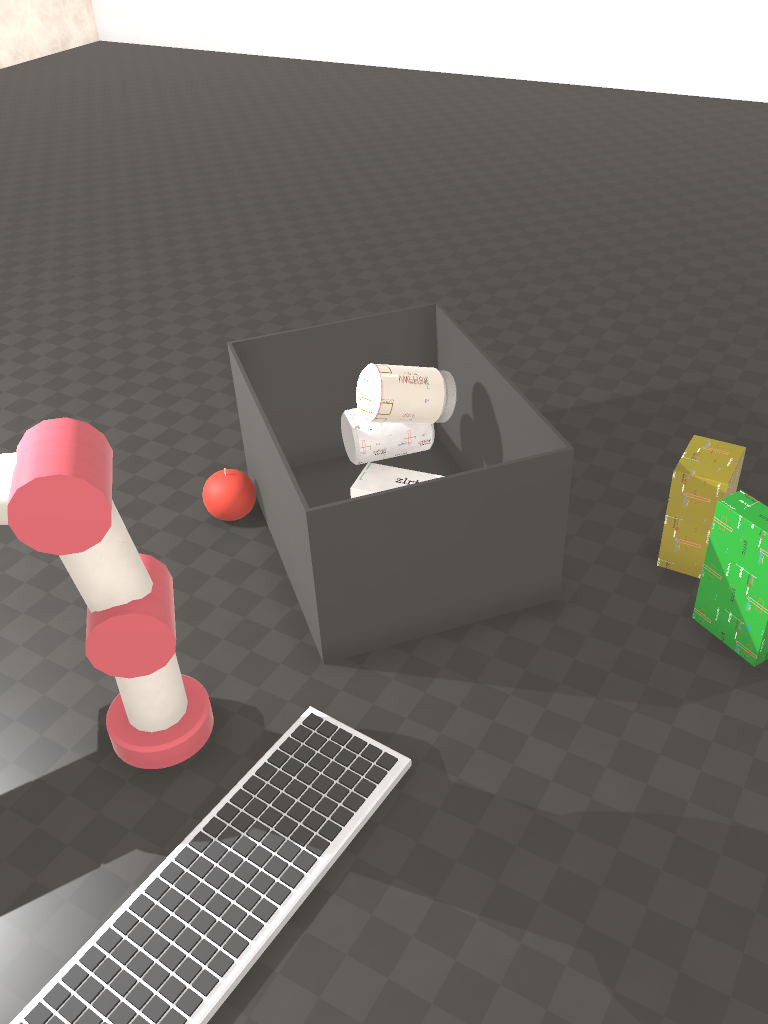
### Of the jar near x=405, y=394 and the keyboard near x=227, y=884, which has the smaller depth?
The keyboard.

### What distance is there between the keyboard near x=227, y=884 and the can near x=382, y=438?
~59cm.

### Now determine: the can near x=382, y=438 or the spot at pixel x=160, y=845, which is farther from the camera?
The can near x=382, y=438.

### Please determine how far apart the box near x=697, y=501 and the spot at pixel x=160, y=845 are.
~70cm.

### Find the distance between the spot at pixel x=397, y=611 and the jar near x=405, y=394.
~27cm.

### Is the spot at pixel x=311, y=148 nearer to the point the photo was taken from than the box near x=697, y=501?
No.

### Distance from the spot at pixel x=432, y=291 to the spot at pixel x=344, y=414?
~71cm.

